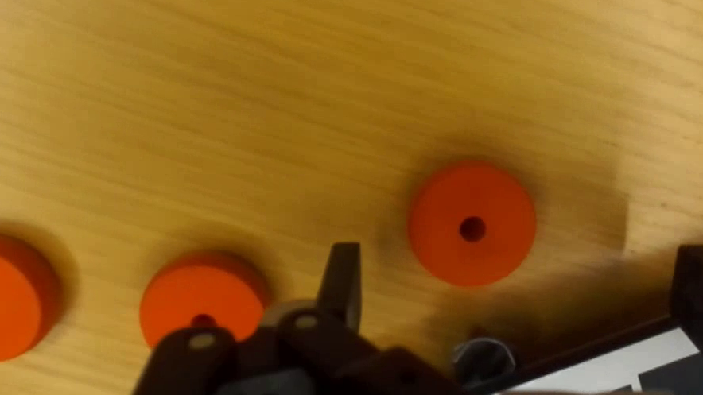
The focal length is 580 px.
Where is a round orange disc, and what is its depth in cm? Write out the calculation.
Pixel: (206, 290)
Opposite edges: (141, 302), (265, 292)
Size in pixels = sqrt((265 - 141)**2 + (302 - 292)**2) = 124 px
Physical size ~ 3.3 cm
Depth = focal length * physical size / size in pixels = 580 * 3.3 / 124 = 15.4 cm
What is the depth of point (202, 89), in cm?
15.7
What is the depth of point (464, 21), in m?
0.156
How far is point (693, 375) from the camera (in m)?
0.169
